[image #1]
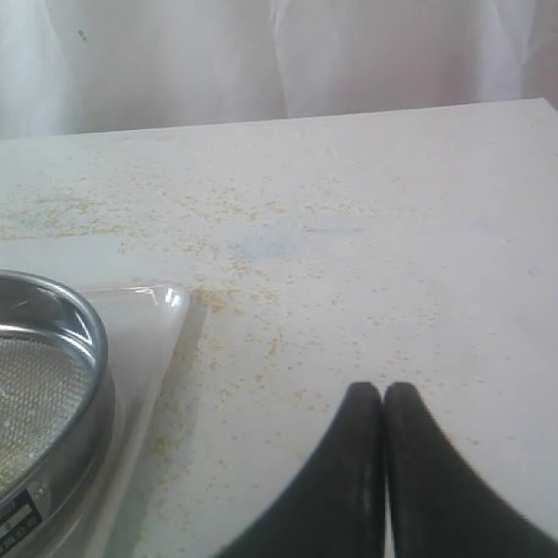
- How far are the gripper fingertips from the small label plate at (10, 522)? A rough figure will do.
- 8 in
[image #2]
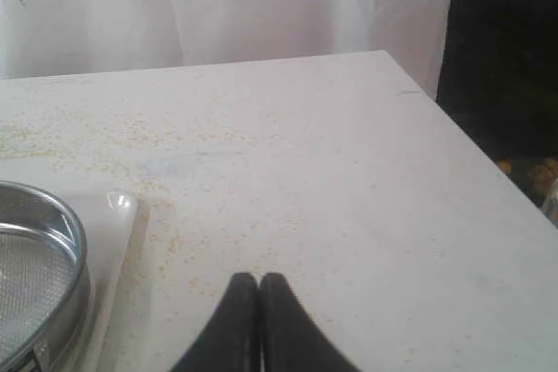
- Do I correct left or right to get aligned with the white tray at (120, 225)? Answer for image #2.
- left
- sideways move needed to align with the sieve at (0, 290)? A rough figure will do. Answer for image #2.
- left 7 in
